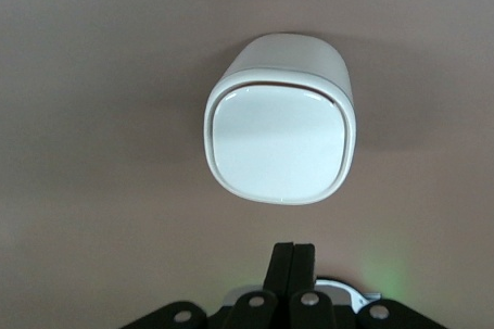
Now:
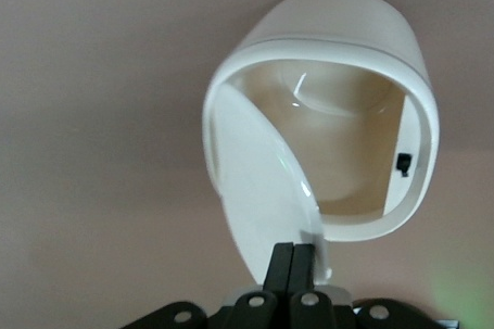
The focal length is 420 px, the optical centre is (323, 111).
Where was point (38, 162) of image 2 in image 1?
[37, 158]
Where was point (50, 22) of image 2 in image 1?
[69, 44]
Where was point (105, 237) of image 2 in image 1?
[89, 225]
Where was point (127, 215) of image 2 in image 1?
[111, 205]
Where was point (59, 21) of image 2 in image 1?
[76, 44]
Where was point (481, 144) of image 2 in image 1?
[394, 146]
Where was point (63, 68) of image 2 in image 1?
[74, 81]
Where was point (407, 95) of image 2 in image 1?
[335, 104]
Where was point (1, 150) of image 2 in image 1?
[5, 147]
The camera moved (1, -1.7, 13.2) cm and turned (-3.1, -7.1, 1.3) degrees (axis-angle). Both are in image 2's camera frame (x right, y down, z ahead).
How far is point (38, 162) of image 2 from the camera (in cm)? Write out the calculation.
In image 1: (37, 158)
Lens distortion: small
With the camera's turn undone = (37, 158) rotated by (3.1, 7.1, -1.3) degrees = (109, 138)
Shift in x = 109 - 38 = 71 px
Pixels from centre = 109 - 323 = -214 px
Depth = (focal length · move right - pixels from centre · move ahead) / shift = (420 · 1 - (-214) · 13.2) / 71 = (420 - (-2824.8)) / 71 = 3244.8 / 71 = 45.7 cm
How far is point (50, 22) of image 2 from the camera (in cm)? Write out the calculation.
In image 1: (69, 44)
Lens distortion: small
With the camera's turn undone = (69, 44) rotated by (3.1, 7.1, -1.3) degrees = (132, 30)
Shift in x = 132 - 50 = 82 px
Pixels from centre = 132 - 323 = -191 px
Depth = (focal length · move right - pixels from centre · move ahead) / shift = (420 · 1 - (-191) · 13.2) / 82 = (420 - (-2521.2)) / 82 = 2941.2 / 82 = 35.9 cm
